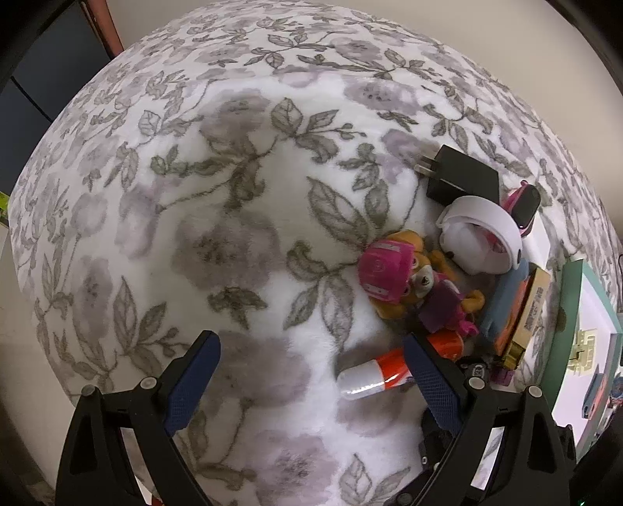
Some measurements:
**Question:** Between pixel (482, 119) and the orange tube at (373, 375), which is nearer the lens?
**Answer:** The orange tube at (373, 375).

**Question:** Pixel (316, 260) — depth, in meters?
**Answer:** It's 0.140 m away.

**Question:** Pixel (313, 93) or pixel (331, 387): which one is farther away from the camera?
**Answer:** Pixel (313, 93) is further away.

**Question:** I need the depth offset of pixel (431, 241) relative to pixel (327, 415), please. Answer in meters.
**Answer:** 0.023 m, approximately.

